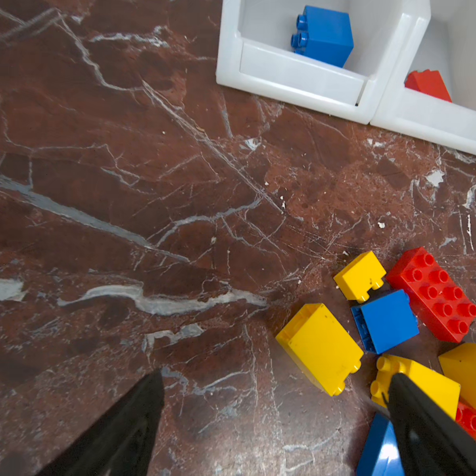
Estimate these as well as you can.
Horizontal move in the image needed to bring the red lego at (446,311) to the yellow brick at (314,338): left.
If the robot picked up the blue brick at (322,40), it would carry it to the red lego at (446,311) by moving it to the right in the frame.
Sliding the blue brick at (322,40) over to the yellow brick at (314,338) would move it in the image in this vertical direction: down.
In image terms, the vertical direction the red lego at (446,311) must move to reach the blue brick at (322,40) is up.
